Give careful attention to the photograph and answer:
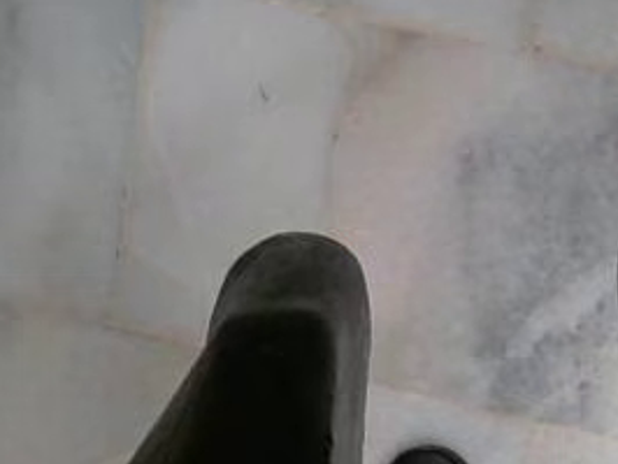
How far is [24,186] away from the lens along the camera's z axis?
73.1 centimetres

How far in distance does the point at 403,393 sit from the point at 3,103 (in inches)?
14.76

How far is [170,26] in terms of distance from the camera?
72.5 cm

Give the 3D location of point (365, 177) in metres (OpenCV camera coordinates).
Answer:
(0.043, -0.038, 0.680)

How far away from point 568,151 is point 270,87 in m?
0.221

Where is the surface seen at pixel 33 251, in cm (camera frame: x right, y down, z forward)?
(-20.3, 1.6, 72.3)

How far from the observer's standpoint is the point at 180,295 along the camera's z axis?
69.7 cm

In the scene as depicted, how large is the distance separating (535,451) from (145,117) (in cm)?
37.5

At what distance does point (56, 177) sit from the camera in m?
0.727

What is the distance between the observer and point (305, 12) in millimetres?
705

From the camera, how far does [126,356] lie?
2.294ft

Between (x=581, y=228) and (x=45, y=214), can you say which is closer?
(x=581, y=228)

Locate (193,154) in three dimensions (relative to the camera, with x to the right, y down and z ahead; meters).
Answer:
(-0.083, -0.056, 0.709)

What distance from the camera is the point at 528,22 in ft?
2.202

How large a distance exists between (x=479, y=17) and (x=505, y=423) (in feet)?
0.955

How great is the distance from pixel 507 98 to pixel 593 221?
0.107 m

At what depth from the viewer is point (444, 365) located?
2.139 ft

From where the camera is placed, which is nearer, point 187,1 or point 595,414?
point 595,414

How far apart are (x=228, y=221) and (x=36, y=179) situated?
6.02 inches

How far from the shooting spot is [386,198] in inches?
26.58
